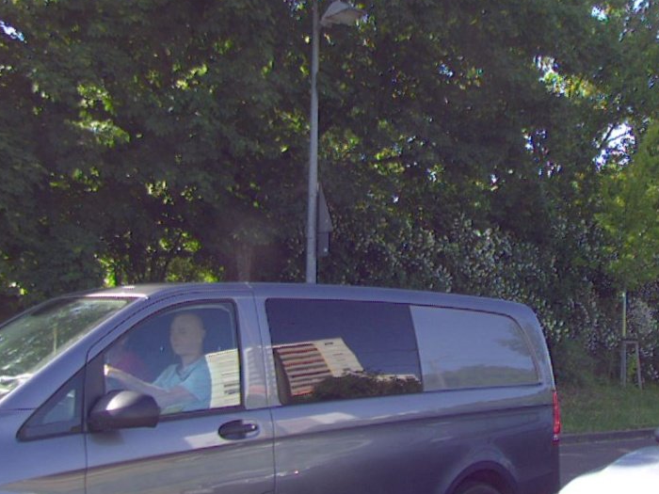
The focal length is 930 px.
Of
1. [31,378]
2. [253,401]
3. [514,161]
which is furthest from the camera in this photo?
[514,161]

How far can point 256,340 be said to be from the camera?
4.95m

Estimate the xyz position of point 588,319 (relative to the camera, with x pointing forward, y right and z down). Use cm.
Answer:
(2434, 678, 183)

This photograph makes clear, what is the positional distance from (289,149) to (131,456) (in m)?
13.1

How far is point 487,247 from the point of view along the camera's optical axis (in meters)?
22.0

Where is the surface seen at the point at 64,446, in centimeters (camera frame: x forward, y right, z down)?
(415, -120, 86)

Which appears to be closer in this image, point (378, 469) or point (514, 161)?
point (378, 469)

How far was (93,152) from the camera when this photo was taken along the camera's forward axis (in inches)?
519

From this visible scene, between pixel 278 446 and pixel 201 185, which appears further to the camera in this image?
pixel 201 185

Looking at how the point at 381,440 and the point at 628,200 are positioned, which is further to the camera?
the point at 628,200

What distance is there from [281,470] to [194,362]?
772mm

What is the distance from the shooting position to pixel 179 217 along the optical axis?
17129 millimetres

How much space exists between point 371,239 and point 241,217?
5.65m

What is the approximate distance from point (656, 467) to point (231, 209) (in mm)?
11747

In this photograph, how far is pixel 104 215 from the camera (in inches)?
572

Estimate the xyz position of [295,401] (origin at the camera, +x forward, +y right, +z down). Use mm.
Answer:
(5099, -189, 818)

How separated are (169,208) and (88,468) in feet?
41.6

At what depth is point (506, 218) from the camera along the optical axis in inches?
1040

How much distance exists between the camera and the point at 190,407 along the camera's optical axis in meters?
4.81

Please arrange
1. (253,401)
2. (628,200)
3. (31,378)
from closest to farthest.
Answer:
1. (31,378)
2. (253,401)
3. (628,200)

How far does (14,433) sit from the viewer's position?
4.09m

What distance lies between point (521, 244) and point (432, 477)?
18081 millimetres

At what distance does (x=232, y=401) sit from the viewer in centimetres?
481
